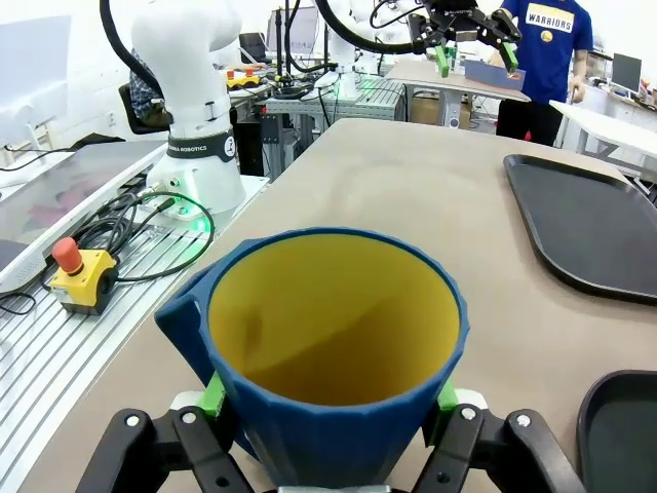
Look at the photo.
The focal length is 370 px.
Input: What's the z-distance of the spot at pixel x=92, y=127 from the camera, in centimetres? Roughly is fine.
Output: Close to 250 centimetres.
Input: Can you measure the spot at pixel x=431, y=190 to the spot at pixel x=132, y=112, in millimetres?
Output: Somewhere around 2556 millimetres.
